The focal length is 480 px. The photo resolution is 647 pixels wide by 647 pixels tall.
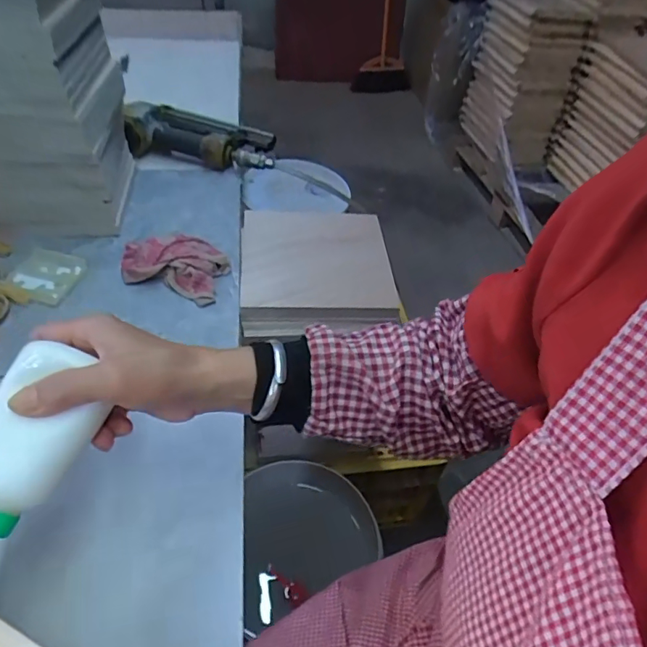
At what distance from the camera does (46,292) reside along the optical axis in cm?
56.0

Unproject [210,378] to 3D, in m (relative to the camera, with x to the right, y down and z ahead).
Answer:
(-0.077, 0.038, 0.331)

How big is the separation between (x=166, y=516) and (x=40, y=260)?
1.200 feet

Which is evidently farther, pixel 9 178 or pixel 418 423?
pixel 9 178

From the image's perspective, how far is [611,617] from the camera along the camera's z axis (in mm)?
155

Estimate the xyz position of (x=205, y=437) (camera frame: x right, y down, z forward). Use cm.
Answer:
(-10.6, 10.3, 43.5)

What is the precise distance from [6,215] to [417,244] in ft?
5.05

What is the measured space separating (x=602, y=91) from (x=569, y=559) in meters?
2.11

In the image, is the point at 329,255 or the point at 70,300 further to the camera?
the point at 329,255

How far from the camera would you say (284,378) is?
35.1 cm

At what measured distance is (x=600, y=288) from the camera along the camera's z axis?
225mm

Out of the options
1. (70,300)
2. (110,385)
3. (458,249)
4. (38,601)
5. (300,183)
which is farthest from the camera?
(458,249)

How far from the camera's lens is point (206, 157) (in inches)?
29.40

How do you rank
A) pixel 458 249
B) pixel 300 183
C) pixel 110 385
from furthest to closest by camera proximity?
pixel 458 249 > pixel 300 183 > pixel 110 385

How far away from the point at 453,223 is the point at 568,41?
0.72 metres

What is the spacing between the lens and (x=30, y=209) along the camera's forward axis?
0.60m

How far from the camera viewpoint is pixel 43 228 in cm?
62.0

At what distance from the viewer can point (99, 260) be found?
604 mm

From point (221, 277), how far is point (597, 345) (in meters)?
0.45

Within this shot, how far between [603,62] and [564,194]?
47.9 cm

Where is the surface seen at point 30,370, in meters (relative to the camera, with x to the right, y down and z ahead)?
(-0.184, 0.029, 0.303)

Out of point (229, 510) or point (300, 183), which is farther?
point (300, 183)

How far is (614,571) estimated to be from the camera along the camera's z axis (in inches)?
6.28
